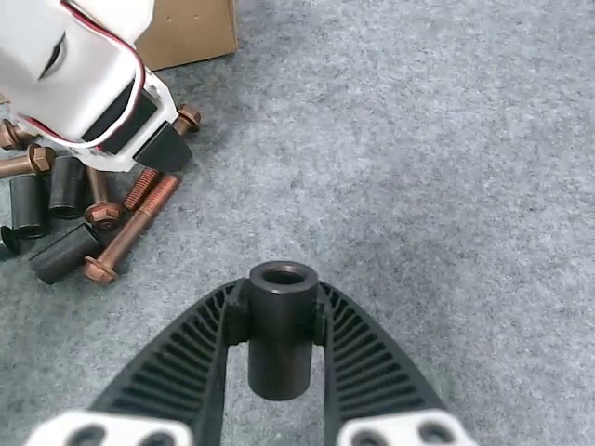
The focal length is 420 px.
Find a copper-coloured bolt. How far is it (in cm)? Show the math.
Position in the image: (98, 268)
Endpoints: (90, 278), (172, 193)
Size in pixels = √((172 - 90)² + (278 - 193)²) = 118 px
Actual size ≈ 6.6 cm
Depth = focal length · actual size / size in pixels = 420 · 6.6 / 118 = 23.5 cm
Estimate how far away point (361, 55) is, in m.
0.302
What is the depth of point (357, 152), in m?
0.271
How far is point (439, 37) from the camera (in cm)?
31.1
